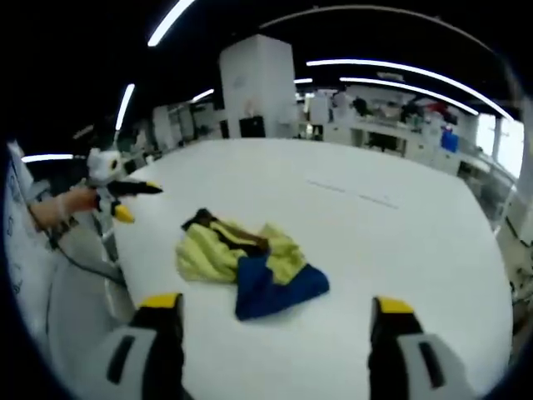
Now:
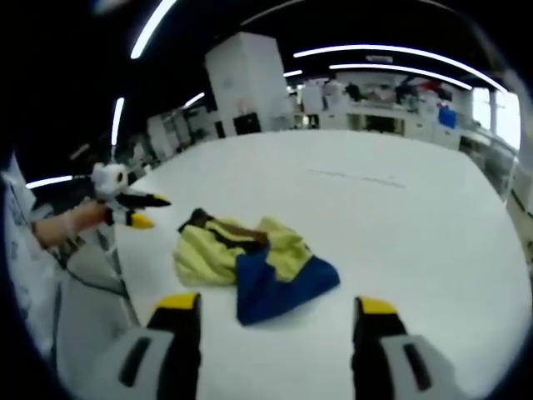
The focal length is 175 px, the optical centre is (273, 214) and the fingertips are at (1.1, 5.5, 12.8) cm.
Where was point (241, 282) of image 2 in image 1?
[241, 281]
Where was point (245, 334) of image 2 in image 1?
[242, 330]
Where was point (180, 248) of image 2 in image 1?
[183, 244]
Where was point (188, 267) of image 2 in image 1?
[190, 263]
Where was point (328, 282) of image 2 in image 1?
[319, 288]
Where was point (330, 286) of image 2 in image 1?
[320, 292]
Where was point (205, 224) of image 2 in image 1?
[209, 224]
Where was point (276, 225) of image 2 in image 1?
[276, 232]
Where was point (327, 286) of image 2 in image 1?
[318, 292]
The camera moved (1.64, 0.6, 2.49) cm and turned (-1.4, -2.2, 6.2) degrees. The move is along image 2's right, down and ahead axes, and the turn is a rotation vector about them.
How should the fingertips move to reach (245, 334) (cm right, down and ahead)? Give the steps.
In image 1: (242, 330)
Lens distortion: too large to triangulate
Depth by eye: about 18.6 cm
Right of the camera: about -3.7 cm
Down from the camera: about 15.6 cm
Offset = (right, down, depth) - fingertips = (-3.7, 15.6, 18.6) - (1.1, 5.5, 12.8) = (-4.8, 10.1, 5.8) cm
Between the fingers? no
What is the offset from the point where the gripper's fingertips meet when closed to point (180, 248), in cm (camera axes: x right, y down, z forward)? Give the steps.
In image 1: (183, 244)
Lens distortion: too large to triangulate
Depth by eye: about 27.3 cm
Right of the camera: about -16.5 cm
Down from the camera: about 6.0 cm
Offset = (right, down, depth) - fingertips = (-16.5, 6.0, 27.3) - (1.1, 5.5, 12.8) = (-17.6, 0.5, 14.5) cm
Between the fingers? no
